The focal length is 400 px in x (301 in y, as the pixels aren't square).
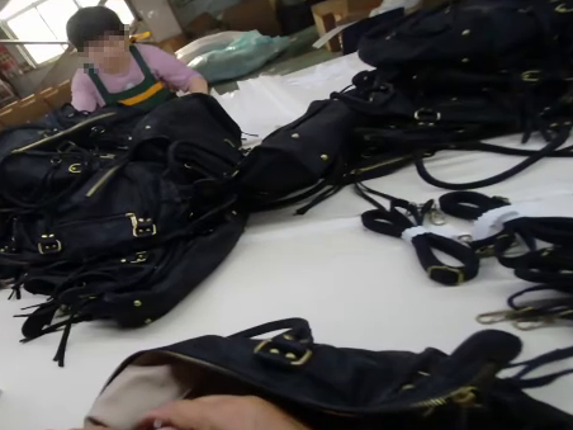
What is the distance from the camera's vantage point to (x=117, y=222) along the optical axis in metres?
0.588

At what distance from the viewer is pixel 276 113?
1166mm

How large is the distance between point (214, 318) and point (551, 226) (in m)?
0.370

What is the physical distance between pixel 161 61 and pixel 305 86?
1.913ft

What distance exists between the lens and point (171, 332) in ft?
1.582

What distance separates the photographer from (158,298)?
48.7 centimetres

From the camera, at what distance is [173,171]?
66.0 cm

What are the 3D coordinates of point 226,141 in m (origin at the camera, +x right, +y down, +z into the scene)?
(-0.135, -0.215, 0.894)

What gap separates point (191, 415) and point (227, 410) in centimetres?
2.5

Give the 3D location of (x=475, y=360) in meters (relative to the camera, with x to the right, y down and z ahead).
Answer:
(0.102, 0.112, 0.277)

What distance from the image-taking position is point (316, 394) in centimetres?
27.2

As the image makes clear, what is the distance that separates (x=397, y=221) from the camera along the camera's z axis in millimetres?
596

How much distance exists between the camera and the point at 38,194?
1.883 ft

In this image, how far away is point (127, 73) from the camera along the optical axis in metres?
1.406

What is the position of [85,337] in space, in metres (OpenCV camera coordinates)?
(-0.280, 0.235, 0.507)
